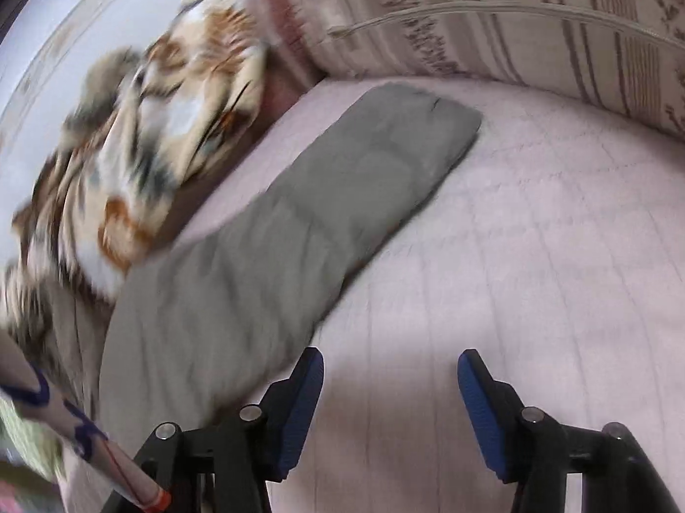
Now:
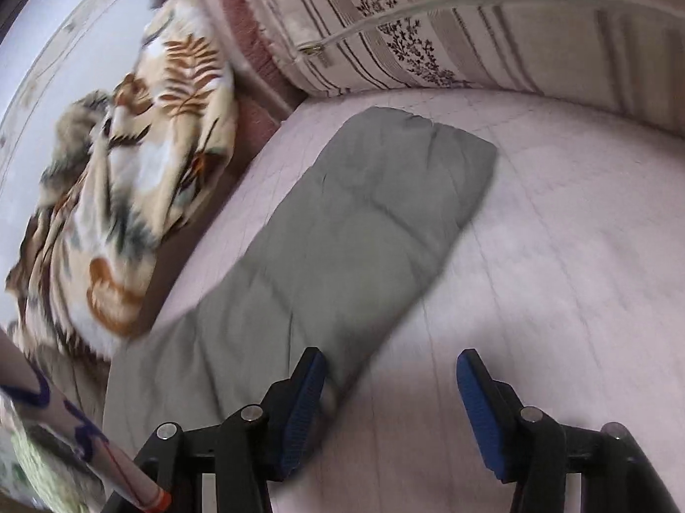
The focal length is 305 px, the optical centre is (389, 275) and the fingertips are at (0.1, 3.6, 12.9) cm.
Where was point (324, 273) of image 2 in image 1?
[342, 193]
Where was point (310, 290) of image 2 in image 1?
[327, 202]
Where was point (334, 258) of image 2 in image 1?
[350, 180]
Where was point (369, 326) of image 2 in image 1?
[378, 221]
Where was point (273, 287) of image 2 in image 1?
[296, 206]
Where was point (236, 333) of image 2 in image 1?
[258, 241]
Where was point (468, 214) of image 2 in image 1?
[457, 160]
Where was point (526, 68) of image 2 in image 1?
[513, 63]
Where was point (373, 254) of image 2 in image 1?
[381, 176]
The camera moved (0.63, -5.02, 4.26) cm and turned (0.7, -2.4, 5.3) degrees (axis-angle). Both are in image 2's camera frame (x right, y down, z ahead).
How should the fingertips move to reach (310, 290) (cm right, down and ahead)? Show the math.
Match in image 1: (327, 202)
Lens distortion: small
Corrected for the turn = (327, 202) rotated by (-0.7, 2.4, -5.3) degrees = (334, 212)
Disparity in y = 212 - 290 = -78 px
Pixels from centre = 212 - 275 = -63 px
Depth = (focal length · move down - pixels from centre · move ahead) / disparity = (305 · (-5.02) - (-63) · 4.26) / (-78) = (-1531.1 - (-268.38)) / (-78) = -1262.72 / (-78) = 16.2 cm
Right of the camera = (x - centre x) · depth / focal length = (310 - 389) · 16.2 / 305 = -4.2 cm
Down from the camera = (y - centre y) · depth / focal length = (290 - 275) · 16.2 / 305 = 0.8 cm
Offset = (right, down, depth) - fingertips = (-4.2, 0.8, 16.2) - (0.1, 3.6, 12.9) = (-4.3, -2.8, 3.3) cm
Between the fingers? no
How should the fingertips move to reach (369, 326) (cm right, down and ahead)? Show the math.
Match in image 1: (378, 221)
Lens distortion: small
Corrected for the turn = (378, 221) rotated by (-0.7, 2.4, -5.3) degrees = (386, 226)
Disparity in y = 226 - 326 = -100 px
Pixels from centre = 226 - 275 = -49 px
Depth = (focal length · move down - pixels from centre · move ahead) / disparity = (305 · (-5.02) - (-49) · 4.26) / (-100) = (-1531.1 - (-208.74)) / (-100) = -1322.36 / (-100) = 13.2 cm
Right of the camera = (x - centre x) · depth / focal length = (369 - 389) · 13.2 / 305 = -0.9 cm
Down from the camera = (y - centre y) · depth / focal length = (326 - 275) · 13.2 / 305 = 2.2 cm
Offset = (right, down, depth) - fingertips = (-0.9, 2.2, 13.2) - (0.1, 3.6, 12.9) = (-1.0, -1.4, 0.3) cm
Between the fingers? maybe
